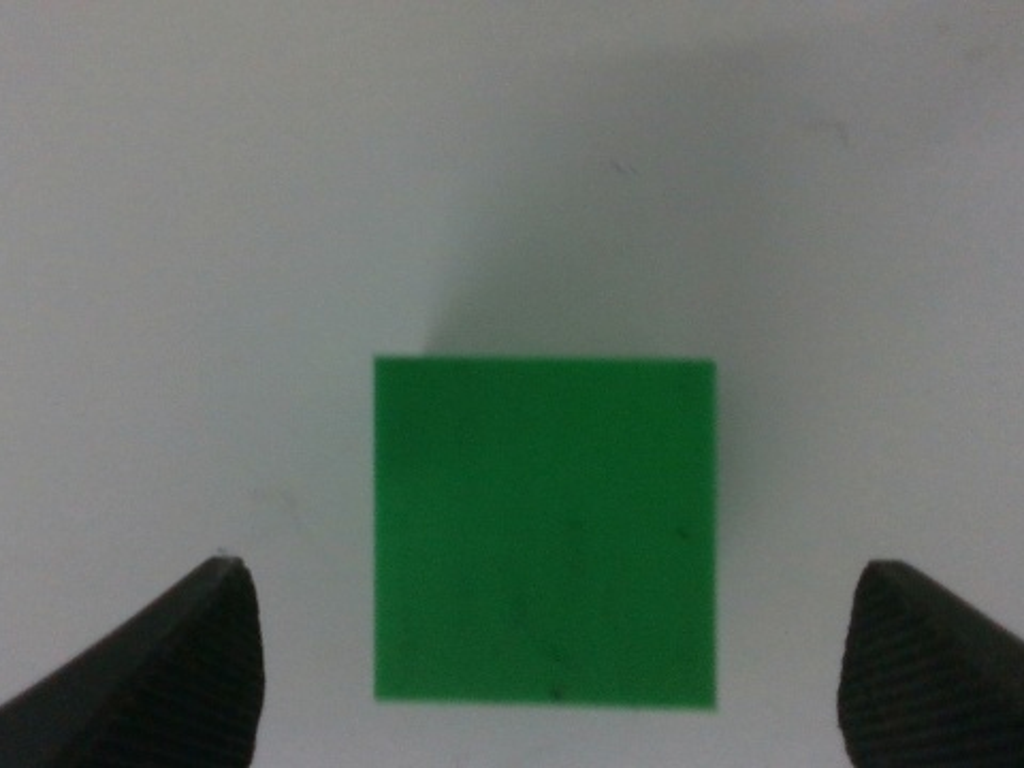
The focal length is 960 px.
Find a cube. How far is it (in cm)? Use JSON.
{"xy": [542, 530], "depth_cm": 13.3}
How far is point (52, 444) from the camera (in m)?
0.184
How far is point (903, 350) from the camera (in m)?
0.179
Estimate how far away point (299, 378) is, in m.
0.182
